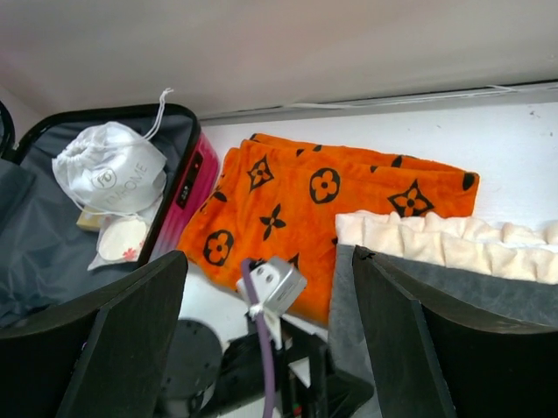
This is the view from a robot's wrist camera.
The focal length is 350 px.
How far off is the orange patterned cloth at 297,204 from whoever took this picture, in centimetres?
52.0 cm
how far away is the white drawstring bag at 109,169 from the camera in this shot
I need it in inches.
20.9 in
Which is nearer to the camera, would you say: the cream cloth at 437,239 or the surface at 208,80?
the cream cloth at 437,239
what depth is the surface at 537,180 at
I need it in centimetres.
46.0 cm
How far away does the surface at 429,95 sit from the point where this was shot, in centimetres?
59.1 cm
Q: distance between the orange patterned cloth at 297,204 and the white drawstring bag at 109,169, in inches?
11.6 in
